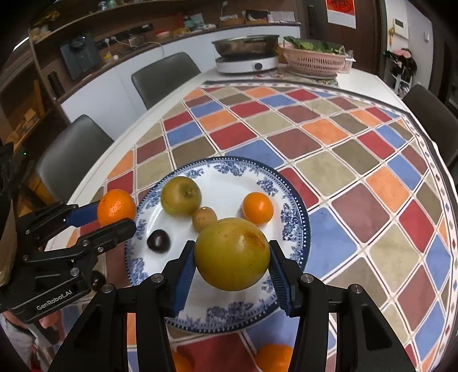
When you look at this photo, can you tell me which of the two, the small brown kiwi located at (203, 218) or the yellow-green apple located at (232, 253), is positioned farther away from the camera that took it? small brown kiwi
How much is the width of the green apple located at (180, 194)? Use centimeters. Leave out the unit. 4.8
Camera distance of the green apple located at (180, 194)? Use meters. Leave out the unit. 0.185
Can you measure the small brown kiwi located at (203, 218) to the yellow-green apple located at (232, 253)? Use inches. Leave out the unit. 3.9
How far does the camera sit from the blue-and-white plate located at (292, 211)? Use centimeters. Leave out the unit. 18.1
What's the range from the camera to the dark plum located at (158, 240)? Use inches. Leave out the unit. 7.0
